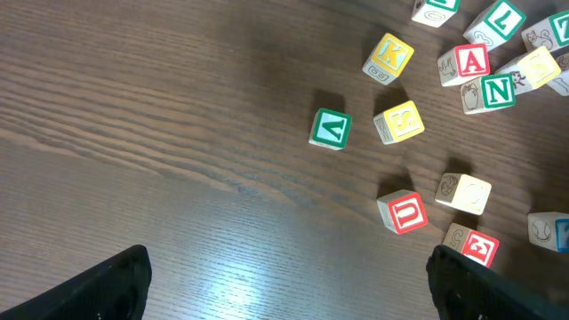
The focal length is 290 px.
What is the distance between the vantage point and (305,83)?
0.288 meters

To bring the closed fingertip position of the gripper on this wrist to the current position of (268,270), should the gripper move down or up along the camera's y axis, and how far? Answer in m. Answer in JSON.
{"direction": "down", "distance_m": 0.074}

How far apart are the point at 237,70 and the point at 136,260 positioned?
23.3cm

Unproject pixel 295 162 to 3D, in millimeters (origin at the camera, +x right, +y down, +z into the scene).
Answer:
(9, 1, 286)

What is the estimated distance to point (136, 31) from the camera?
0.286 metres

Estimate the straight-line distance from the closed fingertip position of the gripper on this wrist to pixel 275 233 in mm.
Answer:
193

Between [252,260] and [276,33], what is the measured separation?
22.8 centimetres

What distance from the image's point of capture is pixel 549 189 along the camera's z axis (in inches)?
11.43

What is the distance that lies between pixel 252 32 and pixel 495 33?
8.98 inches

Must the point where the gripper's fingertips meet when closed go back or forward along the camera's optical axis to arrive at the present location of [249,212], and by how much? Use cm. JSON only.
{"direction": "forward", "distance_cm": 18.9}

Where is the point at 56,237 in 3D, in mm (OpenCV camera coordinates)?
(-226, 75, 281)

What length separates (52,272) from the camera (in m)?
0.280

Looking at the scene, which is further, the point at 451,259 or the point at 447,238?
the point at 447,238

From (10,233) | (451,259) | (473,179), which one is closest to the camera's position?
(451,259)

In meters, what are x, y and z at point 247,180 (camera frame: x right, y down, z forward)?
(-0.039, 0.020, 0.285)

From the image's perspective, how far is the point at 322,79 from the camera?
28.9cm

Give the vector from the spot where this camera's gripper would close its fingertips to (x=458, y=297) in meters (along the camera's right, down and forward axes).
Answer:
(0.050, 0.006, -0.013)

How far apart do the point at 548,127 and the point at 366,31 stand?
0.211 meters

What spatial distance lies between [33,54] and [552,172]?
536 mm

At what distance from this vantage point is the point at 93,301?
2.76 inches

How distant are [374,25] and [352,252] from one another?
230 mm

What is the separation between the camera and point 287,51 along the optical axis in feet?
0.948

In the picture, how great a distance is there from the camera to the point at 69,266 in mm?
280

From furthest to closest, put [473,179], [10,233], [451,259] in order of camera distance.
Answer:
[10,233]
[473,179]
[451,259]

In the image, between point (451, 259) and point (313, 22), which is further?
point (313, 22)

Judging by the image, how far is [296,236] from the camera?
0.285m
